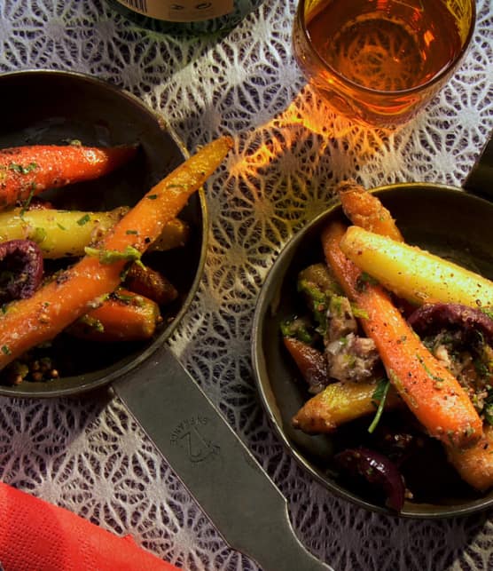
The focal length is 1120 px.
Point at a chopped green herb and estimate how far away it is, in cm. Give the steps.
Position in the image: (114, 255)
Edge pixels: (85, 252), (140, 257)
Span in pixels = √((140 − 85)² + (257 − 252)²) = 55 px
Physical span ≈ 2.0 cm
Distance = focal length × physical span / span in pixels = 1120 × 2.0 / 55 = 40.7 cm
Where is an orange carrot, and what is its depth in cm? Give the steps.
Position in the image: (405, 354)
Edge pixels: (324, 230), (469, 445)
Span in pixels = √((469 − 324)² + (445 − 230)²) = 259 px
Physical span ≈ 9.3 cm
Distance = focal length × physical span / span in pixels = 1120 × 9.3 / 259 = 40.2 cm
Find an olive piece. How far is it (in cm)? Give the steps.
Position in the image: (375, 472)
Edge pixels: (343, 450), (403, 495)
Span in pixels = √((403 − 343)² + (495 − 450)²) = 75 px
Physical span ≈ 2.8 cm
Distance = focal length × physical span / span in pixels = 1120 × 2.8 / 75 = 41.8 cm
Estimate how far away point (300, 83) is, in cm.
48.3
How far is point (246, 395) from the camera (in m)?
0.46
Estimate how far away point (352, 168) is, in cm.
47.9
